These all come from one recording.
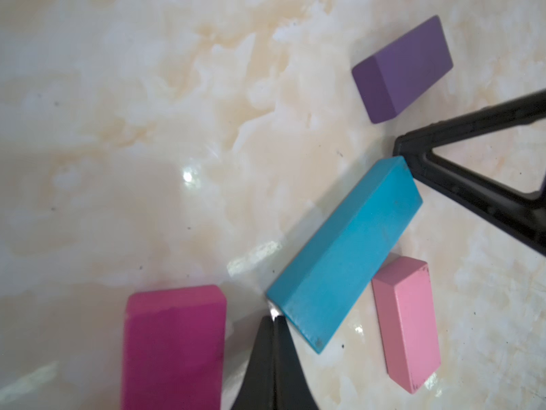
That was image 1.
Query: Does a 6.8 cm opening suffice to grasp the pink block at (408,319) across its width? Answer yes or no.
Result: yes
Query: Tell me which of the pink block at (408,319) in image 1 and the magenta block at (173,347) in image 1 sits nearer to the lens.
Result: magenta block
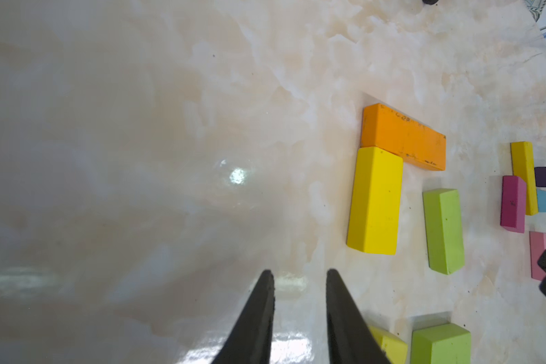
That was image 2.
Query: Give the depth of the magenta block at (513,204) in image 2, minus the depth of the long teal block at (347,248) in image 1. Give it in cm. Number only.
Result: 17.7
